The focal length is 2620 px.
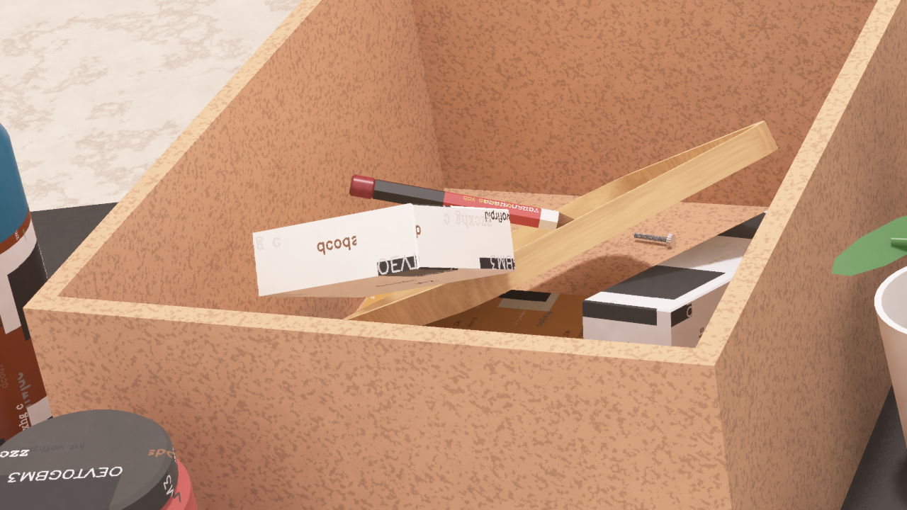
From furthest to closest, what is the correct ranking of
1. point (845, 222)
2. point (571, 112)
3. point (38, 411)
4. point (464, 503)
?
1. point (571, 112)
2. point (38, 411)
3. point (845, 222)
4. point (464, 503)

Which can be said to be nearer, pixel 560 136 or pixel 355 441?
pixel 355 441

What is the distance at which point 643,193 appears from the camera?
1178 millimetres

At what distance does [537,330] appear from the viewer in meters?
1.282

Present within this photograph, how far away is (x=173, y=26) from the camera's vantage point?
3.421 meters

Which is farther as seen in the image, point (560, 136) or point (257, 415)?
point (560, 136)

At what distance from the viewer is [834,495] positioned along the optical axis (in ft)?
3.802

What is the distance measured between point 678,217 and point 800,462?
0.325 meters

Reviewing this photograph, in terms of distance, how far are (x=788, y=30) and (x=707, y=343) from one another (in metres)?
0.388

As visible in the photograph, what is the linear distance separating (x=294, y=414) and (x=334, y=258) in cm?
7.0

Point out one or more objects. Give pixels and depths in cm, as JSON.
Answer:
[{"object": "box", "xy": [383, 251], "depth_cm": 107.9}, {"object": "tray", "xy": [584, 227], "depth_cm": 116.3}]

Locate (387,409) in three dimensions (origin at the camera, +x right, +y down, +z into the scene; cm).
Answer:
(-2.6, 6.2, 104.8)

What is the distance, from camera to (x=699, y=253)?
4.028ft

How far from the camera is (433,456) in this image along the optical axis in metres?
1.053

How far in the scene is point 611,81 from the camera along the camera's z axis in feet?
4.581

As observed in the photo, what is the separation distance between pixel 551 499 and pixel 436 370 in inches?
2.77

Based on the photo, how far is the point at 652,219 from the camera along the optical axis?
1.410 metres

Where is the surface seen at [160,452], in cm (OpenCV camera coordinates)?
(-11.4, 7.7, 102.2)
